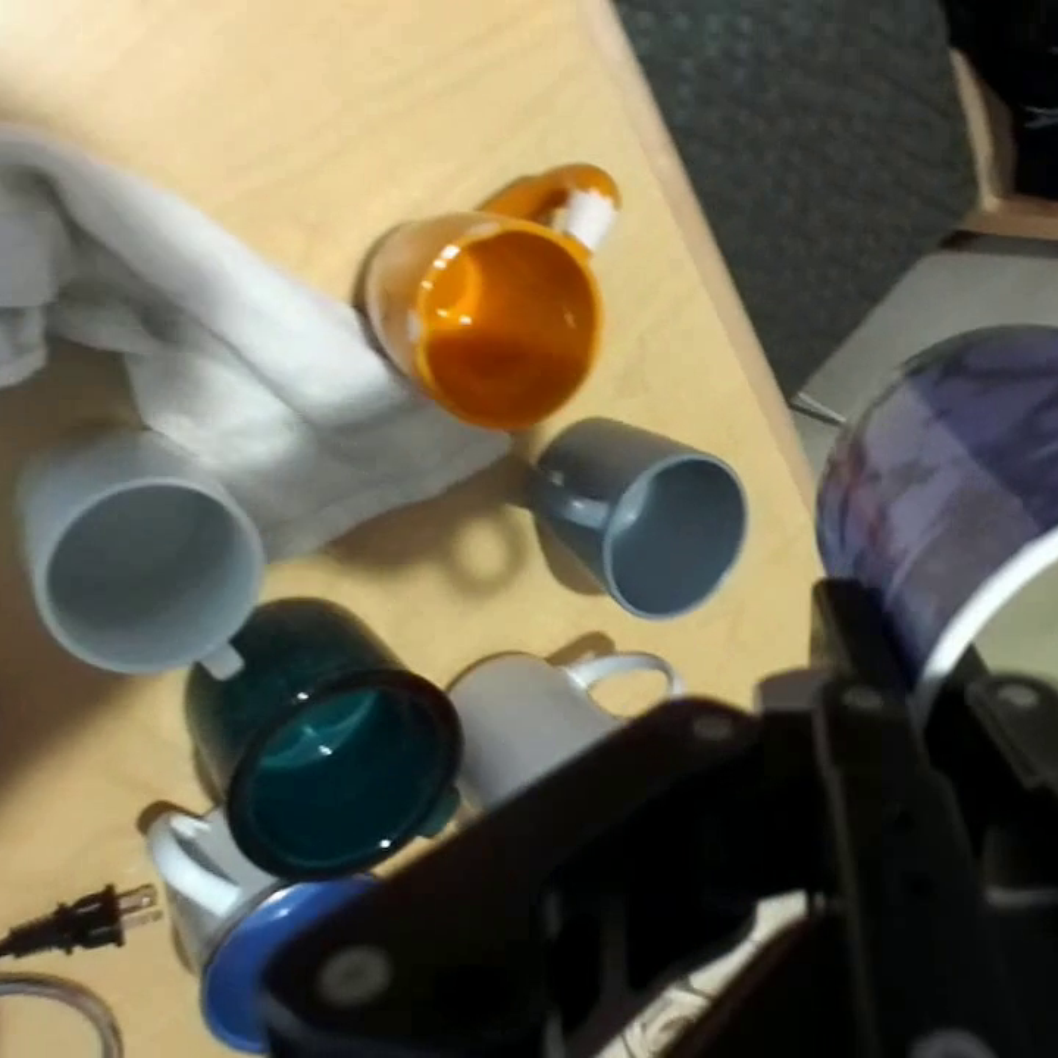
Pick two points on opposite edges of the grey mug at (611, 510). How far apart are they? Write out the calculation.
True span ~ 11.9 cm
Edge pixels: (530, 479), (736, 559)
Span in the image = sqrt((736 - 530)**2 + (559 - 479)**2) = 221 px
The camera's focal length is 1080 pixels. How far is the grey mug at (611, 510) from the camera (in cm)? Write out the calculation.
Distance from the camera = focal length * true span / span in the image = 1080 * 11.9 / 221 = 58.2 cm
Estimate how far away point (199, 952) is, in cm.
52.8
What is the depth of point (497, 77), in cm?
50.0
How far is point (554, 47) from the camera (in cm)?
51.1
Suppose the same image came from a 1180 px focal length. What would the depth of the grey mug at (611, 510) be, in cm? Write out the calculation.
Distance from the camera = focal length * true span / span in the image = 1180 * 11.9 / 221 = 63.5 cm
